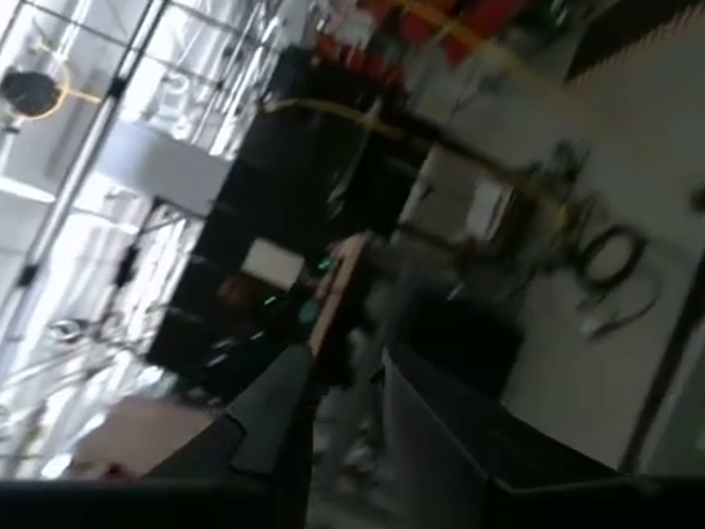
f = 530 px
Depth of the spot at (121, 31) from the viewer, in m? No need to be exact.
3.31 m
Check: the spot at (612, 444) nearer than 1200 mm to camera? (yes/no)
no
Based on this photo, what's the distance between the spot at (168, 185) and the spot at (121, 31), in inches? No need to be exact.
45 in
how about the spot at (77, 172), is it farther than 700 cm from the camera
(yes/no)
no
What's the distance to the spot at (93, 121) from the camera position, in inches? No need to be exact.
119 in
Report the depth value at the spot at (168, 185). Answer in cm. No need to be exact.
305 cm
